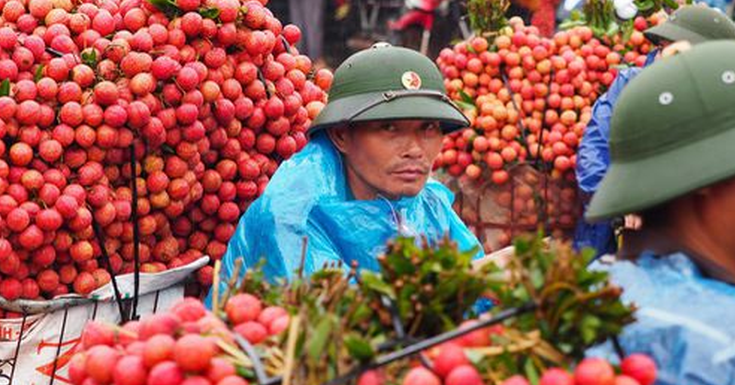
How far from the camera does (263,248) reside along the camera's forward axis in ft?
10.3

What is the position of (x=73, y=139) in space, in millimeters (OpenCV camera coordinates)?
(-862, -156, 3158)

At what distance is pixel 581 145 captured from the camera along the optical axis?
4637 mm

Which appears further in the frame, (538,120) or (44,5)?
(538,120)

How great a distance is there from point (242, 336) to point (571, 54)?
3.72 metres

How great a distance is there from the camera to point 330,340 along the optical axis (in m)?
1.68

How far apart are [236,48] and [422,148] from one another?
2.43 ft

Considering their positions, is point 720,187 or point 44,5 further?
point 44,5

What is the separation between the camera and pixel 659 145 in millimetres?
1839

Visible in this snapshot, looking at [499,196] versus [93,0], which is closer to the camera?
[93,0]

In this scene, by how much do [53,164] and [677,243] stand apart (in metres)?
1.94

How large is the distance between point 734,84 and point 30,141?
2021 millimetres

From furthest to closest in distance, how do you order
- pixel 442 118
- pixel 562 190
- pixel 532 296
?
pixel 562 190 → pixel 442 118 → pixel 532 296

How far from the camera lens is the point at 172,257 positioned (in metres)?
3.51

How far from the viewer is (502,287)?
1.74 metres

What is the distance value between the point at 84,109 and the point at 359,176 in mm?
838

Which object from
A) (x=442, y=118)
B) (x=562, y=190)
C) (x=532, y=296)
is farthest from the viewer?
(x=562, y=190)

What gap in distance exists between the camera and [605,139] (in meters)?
4.47

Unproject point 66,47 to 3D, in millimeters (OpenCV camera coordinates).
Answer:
(-922, -446, 3290)

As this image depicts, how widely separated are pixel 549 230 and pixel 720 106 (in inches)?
128

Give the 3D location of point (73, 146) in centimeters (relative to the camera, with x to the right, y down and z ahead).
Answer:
(-87, -14, 319)

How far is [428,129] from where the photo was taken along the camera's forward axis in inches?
129

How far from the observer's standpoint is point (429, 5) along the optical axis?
34.8 ft
